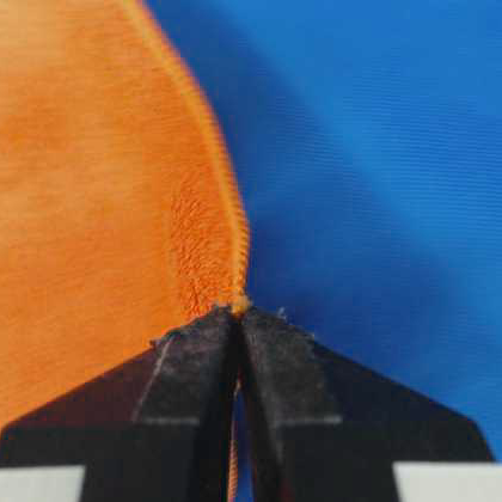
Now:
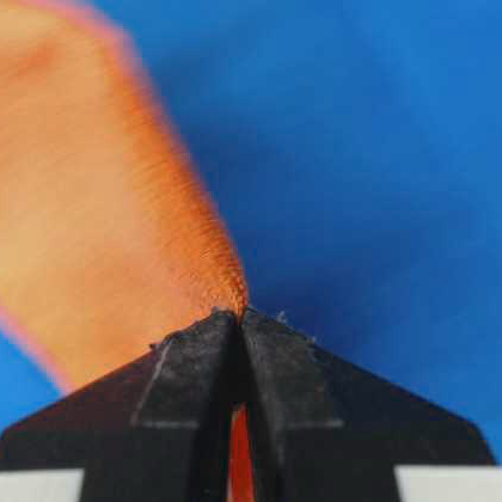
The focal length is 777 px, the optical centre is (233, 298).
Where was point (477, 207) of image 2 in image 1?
[313, 105]
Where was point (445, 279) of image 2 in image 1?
[281, 200]
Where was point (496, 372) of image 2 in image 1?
[355, 309]
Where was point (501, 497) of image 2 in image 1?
on the gripper
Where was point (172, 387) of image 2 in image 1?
on the gripper
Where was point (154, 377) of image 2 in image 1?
on the gripper
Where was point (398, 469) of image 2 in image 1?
on the gripper
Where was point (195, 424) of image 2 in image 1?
on the gripper
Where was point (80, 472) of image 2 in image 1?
on the gripper
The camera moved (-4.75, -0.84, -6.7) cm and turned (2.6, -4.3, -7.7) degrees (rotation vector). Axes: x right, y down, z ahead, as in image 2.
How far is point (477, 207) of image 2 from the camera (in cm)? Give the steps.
In image 1: (313, 105)
Lens distortion: small
Corrected for the turn = (313, 105) rotated by (-2.6, 4.3, 7.7) degrees = (394, 156)
Disparity in x = 394 - 477 = -83 px
Pixels from centre = 394 - 233 = 161 px
Depth = (focal length * move right - pixels from centre * move ahead) / disparity = (777 * (-4.75) - 161 * (-6.7)) / (-83) = (-3690.75 - (-1078.7)) / (-83) = -2612.05 / (-83) = 31.5 cm
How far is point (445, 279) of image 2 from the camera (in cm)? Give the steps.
In image 1: (281, 200)
Lens distortion: small
Corrected for the turn = (281, 200) rotated by (-2.6, 4.3, 7.7) degrees = (350, 246)
Disparity in x = 350 - 445 = -95 px
Pixels from centre = 350 - 233 = 117 px
Depth = (focal length * move right - pixels from centre * move ahead) / disparity = (777 * (-4.75) - 117 * (-6.7)) / (-95) = (-3690.75 - (-783.9)) / (-95) = -2906.85 / (-95) = 30.6 cm
